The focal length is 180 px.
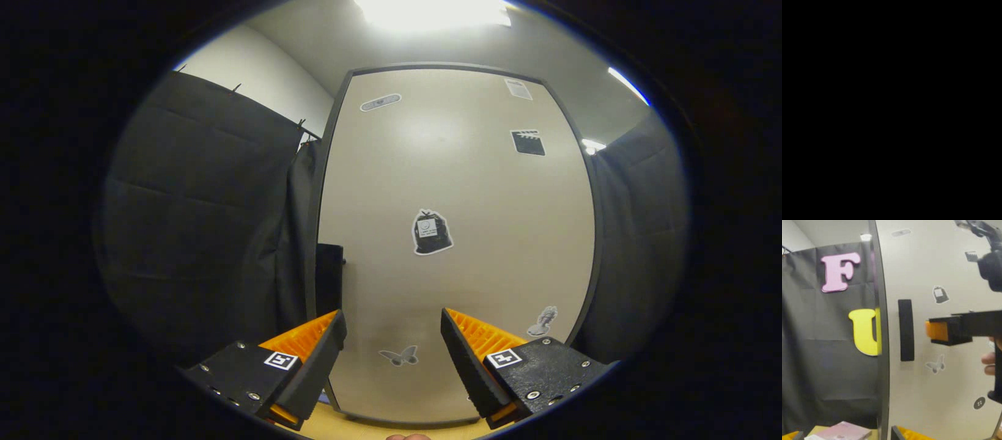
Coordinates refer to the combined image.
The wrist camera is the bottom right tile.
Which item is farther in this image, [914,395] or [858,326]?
[858,326]

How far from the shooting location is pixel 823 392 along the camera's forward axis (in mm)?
974

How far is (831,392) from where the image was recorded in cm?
98.0

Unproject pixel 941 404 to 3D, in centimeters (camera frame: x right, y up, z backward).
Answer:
(14.8, -22.3, -44.3)

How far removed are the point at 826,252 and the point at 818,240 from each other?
1.91 m

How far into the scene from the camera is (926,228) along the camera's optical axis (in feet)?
1.52

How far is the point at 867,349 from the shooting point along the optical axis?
106.3cm

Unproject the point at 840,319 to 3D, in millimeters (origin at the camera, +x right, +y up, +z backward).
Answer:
(-320, 74, -1099)

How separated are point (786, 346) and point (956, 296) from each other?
1.01m

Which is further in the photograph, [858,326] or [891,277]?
[858,326]

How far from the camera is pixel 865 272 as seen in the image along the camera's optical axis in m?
1.19

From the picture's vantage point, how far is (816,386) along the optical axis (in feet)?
3.19

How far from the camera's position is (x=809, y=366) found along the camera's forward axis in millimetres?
988

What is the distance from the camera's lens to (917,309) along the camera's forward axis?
438mm

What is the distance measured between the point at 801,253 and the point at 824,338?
31.57 inches

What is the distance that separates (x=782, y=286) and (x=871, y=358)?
83.6cm

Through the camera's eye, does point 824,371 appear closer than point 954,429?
No

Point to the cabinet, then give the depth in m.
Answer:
(931, 385), 0.439 m
